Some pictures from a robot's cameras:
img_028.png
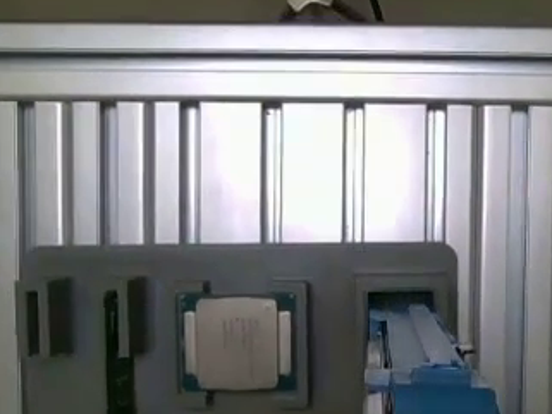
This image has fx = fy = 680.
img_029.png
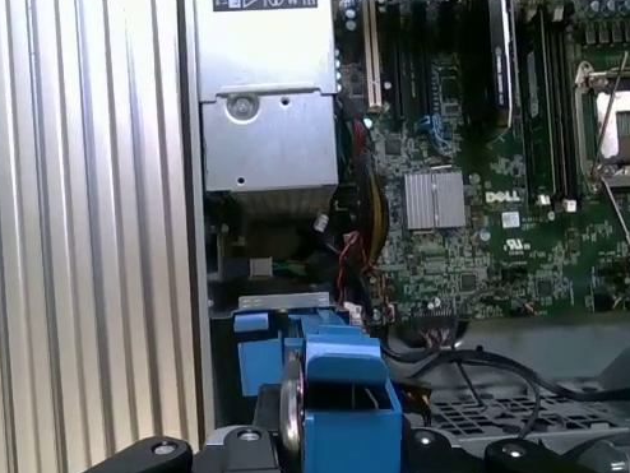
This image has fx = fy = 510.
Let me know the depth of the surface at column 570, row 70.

The camera is 0.401 m from the surface at column 570, row 70.

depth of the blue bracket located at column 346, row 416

That's 0.119 m.

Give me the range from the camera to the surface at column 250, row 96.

Around 0.242 m.

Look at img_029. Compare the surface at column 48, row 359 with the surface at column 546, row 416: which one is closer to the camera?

The surface at column 546, row 416 is closer.

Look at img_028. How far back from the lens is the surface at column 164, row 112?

Approximately 0.339 m.

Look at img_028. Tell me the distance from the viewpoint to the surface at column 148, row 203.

Roughly 0.340 m from the viewpoint.

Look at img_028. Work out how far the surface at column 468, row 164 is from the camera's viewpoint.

That's 0.319 m.

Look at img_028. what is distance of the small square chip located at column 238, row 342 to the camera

I'd estimate 0.310 m.

